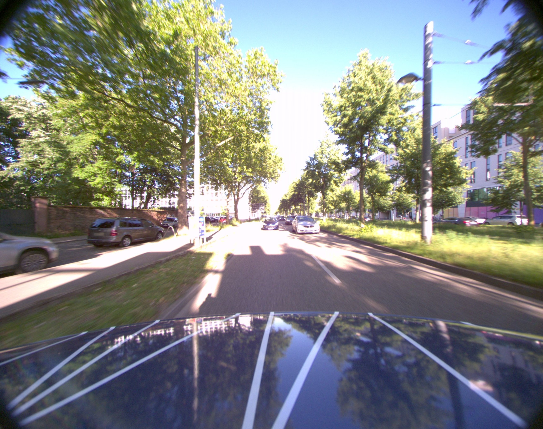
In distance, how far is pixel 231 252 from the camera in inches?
318

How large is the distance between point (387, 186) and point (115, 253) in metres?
33.8

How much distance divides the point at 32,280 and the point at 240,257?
5.40 metres

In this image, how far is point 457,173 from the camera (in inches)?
771

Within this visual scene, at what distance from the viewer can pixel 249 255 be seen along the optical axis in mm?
7919

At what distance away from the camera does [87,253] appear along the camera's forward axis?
9498 millimetres

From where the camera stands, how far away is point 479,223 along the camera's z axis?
20467 mm

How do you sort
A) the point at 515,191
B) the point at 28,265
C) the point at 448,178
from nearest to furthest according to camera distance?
the point at 28,265 < the point at 448,178 < the point at 515,191

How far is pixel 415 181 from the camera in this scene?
24954 millimetres

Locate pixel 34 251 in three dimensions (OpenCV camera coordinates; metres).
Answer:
(-6.45, 0.95, 5.16)

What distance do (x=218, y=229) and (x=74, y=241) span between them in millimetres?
10570

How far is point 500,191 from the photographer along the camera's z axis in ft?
79.8

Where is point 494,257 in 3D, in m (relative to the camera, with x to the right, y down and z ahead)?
(7.00, 1.29, 6.00)

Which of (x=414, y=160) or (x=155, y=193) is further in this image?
(x=155, y=193)

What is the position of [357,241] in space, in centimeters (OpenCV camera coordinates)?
(458, 135, 1024)

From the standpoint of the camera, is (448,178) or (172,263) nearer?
(172,263)

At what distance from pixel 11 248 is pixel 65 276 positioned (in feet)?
4.80

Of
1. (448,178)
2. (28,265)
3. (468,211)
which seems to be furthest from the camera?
(468,211)

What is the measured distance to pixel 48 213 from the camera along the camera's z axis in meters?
14.8

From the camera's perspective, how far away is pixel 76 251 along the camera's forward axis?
9.82 metres

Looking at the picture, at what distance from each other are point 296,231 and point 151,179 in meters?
21.1

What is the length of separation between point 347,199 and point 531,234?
31.3m

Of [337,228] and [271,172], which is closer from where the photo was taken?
[337,228]
